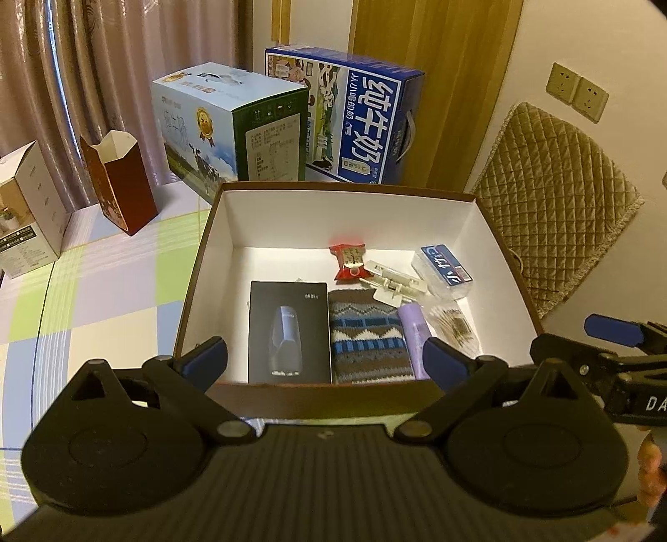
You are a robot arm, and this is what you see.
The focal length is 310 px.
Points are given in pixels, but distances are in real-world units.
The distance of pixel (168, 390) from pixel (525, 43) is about 0.966 m.
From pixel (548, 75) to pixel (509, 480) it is 0.890 m.
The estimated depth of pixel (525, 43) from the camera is 0.535 m.
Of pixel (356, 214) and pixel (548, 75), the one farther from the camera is pixel (548, 75).
